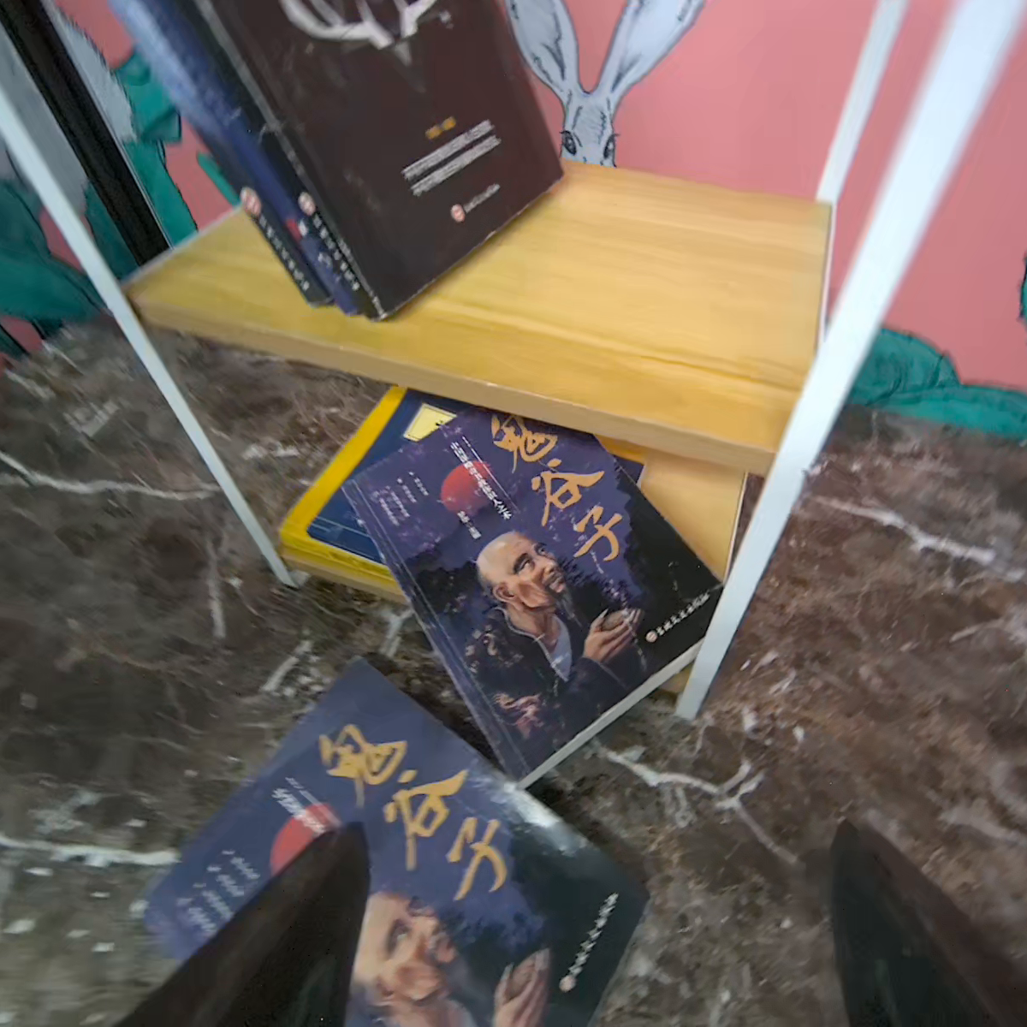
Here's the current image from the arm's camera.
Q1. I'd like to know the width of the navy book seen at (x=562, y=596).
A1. 14.7 cm.

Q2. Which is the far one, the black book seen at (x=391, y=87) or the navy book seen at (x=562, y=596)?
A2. The navy book.

